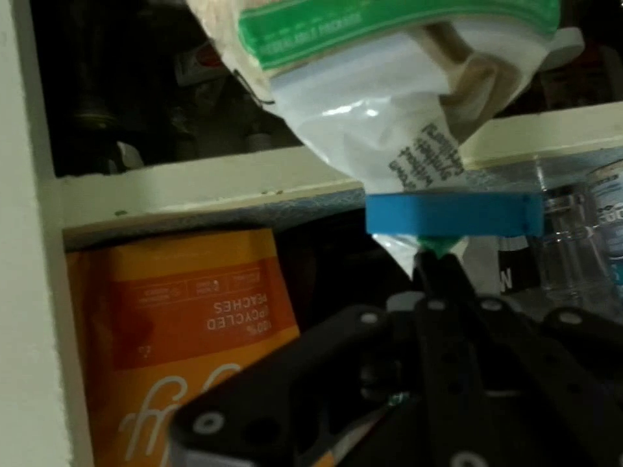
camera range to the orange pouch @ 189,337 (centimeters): 25
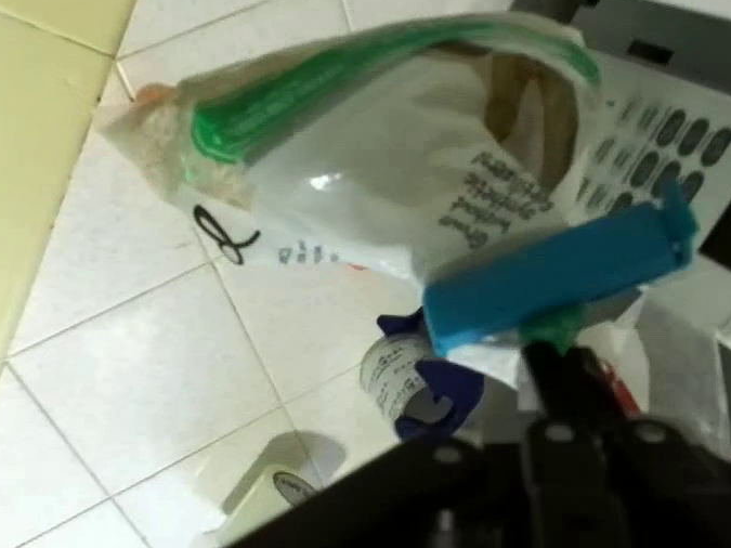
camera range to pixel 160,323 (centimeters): 42
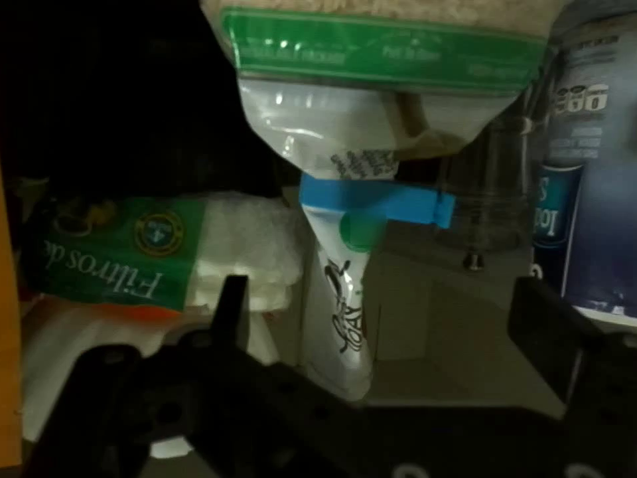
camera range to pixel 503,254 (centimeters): 31
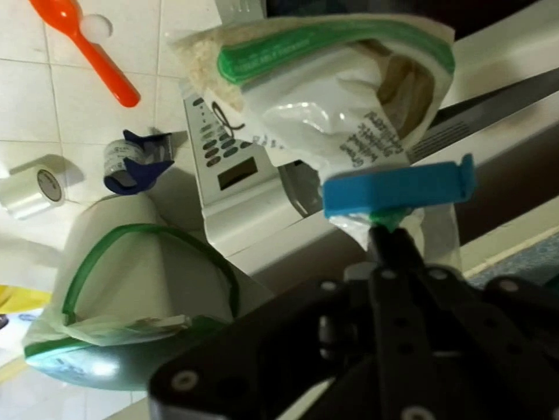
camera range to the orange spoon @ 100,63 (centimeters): 48
